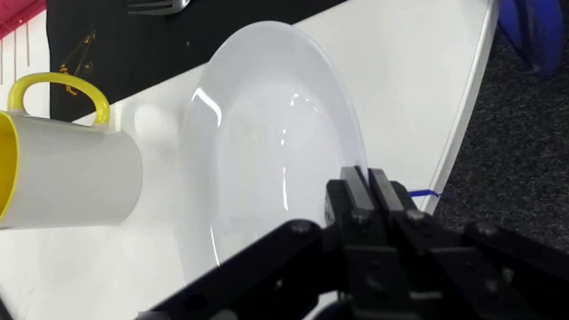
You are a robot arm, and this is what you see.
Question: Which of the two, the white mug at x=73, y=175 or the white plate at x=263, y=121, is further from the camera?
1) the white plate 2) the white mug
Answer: 2

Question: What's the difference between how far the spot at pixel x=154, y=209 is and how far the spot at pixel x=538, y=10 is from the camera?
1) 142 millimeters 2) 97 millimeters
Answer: 1

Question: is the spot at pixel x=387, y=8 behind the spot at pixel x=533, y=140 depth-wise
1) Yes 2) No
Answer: 2

